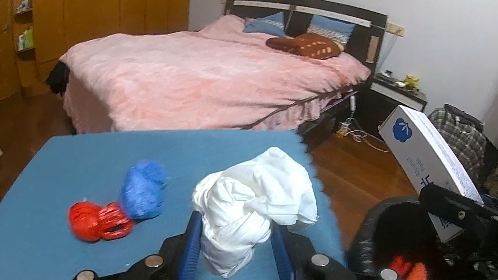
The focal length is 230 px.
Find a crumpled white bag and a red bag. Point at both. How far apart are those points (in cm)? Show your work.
Crumpled white bag: at (255, 201), depth ≈ 10.7 cm
Red bag: at (97, 222), depth ≈ 24.2 cm
Difference across the image ≈ 18.9 cm
Depth difference = 24.2 - 10.7 = 13.5 cm
Straight-line distance = √(difference across the image² + depth difference²) = √(18.9² + 13.5²) = 23.2 cm
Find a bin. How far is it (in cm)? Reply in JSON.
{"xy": [370, 240], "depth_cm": 26.0}
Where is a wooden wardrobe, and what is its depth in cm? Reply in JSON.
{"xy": [84, 11], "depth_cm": 193.8}
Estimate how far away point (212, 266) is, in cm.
10.7
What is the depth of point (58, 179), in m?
0.331
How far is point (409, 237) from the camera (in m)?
0.333
